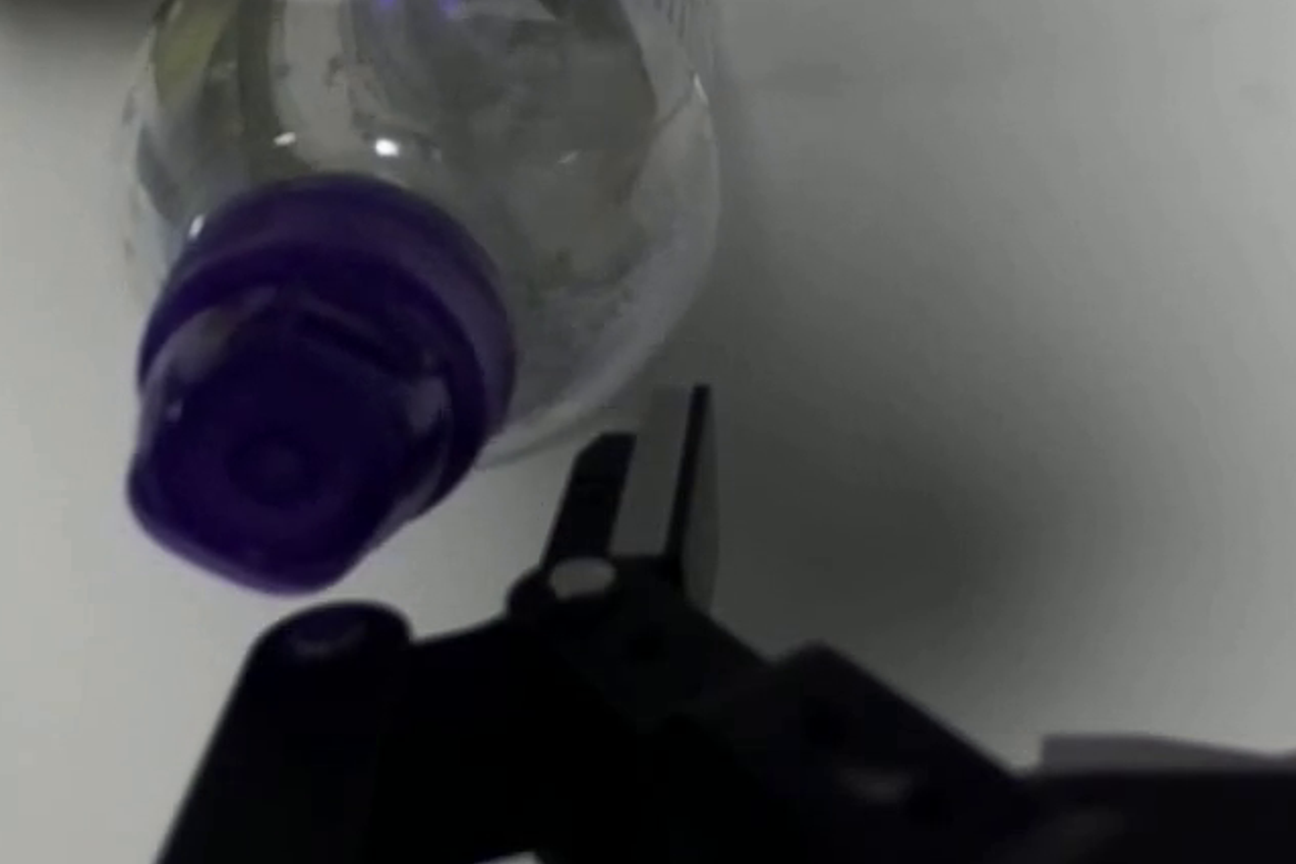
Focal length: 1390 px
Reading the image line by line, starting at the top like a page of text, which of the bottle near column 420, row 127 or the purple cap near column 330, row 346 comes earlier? The bottle.
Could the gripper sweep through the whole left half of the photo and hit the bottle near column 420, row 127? Yes.
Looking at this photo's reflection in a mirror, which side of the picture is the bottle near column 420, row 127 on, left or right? Right.
